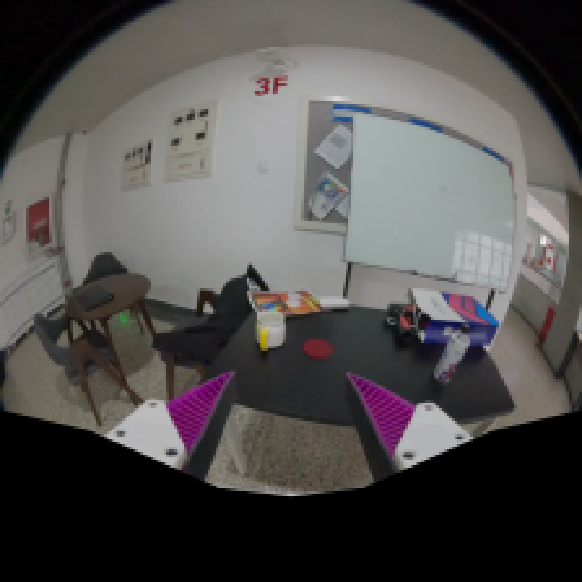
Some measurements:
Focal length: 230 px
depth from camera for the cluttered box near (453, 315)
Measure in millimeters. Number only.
735

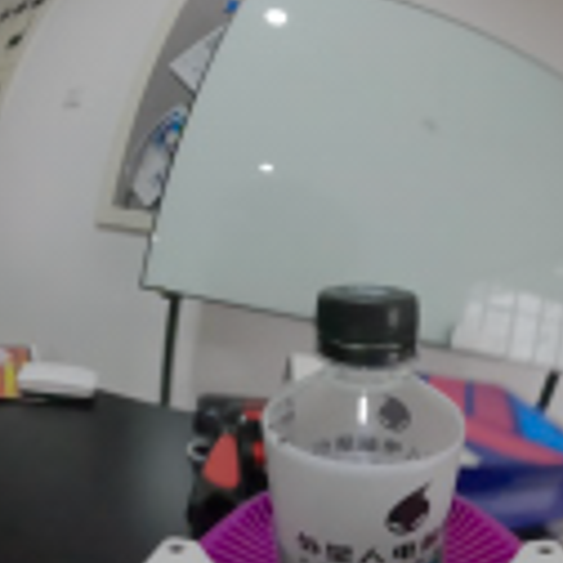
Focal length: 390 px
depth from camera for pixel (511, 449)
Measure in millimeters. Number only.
376

